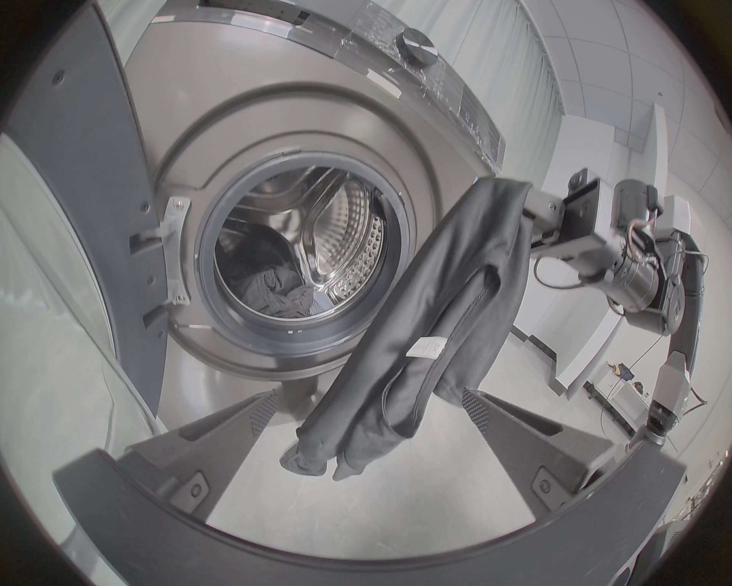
Prompt: Please tell me the depth of the surface at <413, 406> as seen from the camera.
Response: About 16.8 cm

Prompt: Out of the garment at <427, 320> and the surface at <314, 317>, which one is the farther away?
Response: The surface at <314, 317>

Prompt: depth from camera for the surface at <299, 146>
Response: About 17.8 cm

Prompt: Estimate how far the surface at <278, 454> lies from the garment at <427, 320> in the physical scene.
Response: About 51.7 cm

Prompt: how far is the surface at <299, 146> from the surface at <413, 406> in real life
Response: About 28.8 cm

